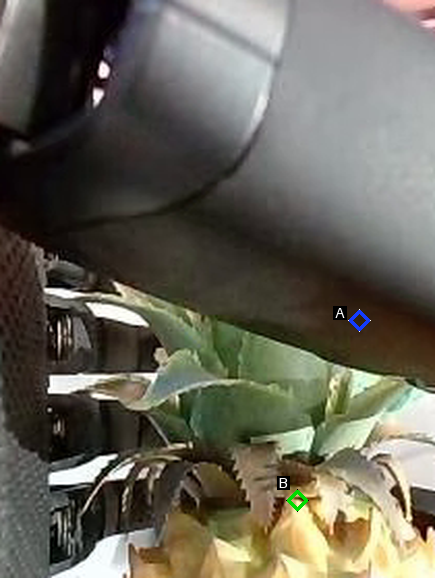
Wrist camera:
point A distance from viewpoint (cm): 7
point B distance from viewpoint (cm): 11
